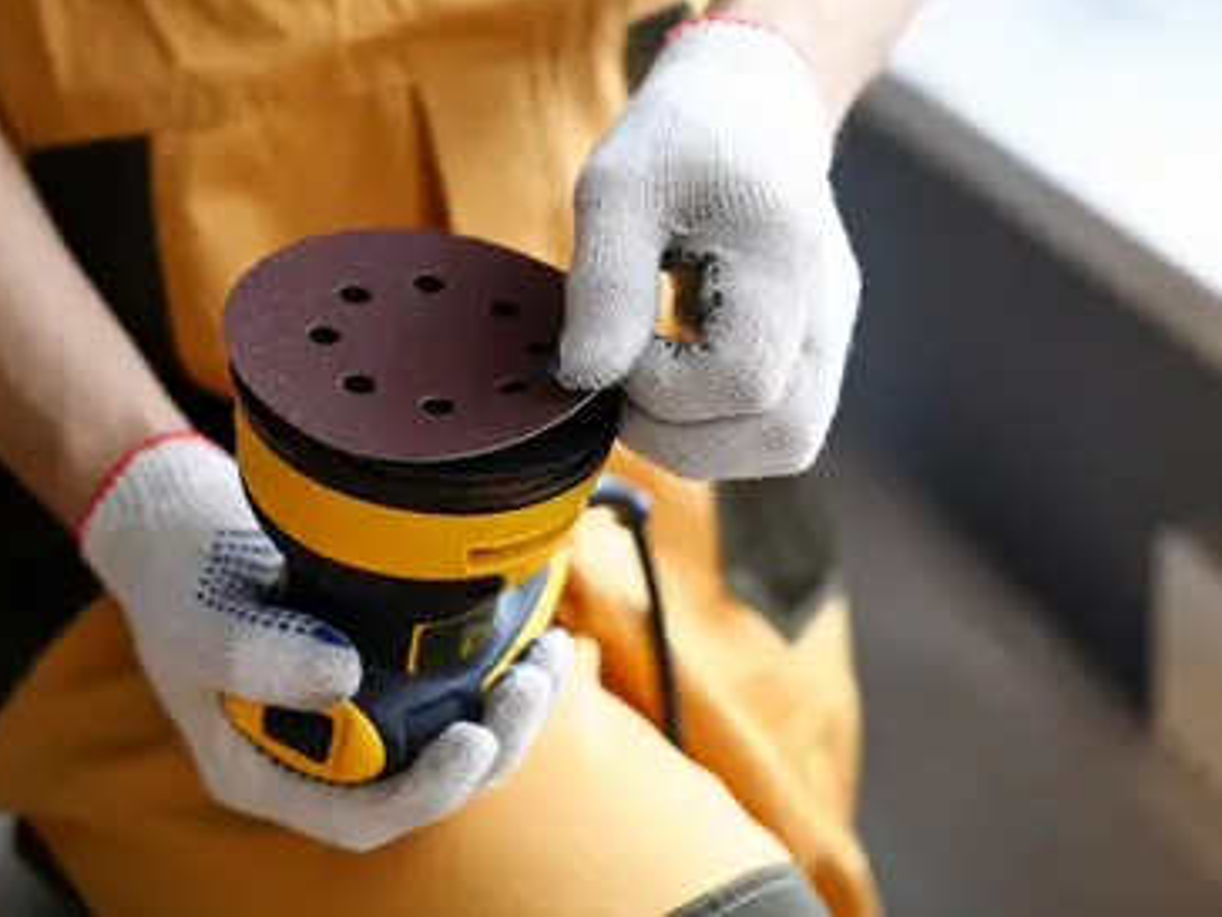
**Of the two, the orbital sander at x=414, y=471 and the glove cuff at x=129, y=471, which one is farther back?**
the glove cuff

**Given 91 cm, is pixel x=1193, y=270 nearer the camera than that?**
no

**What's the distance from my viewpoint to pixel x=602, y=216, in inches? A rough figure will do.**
42 in

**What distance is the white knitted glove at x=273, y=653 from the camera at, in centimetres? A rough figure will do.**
110 cm

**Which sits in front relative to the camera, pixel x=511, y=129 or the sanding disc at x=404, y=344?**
the sanding disc at x=404, y=344

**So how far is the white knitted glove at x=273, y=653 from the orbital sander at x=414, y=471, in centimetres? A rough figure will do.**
13 cm

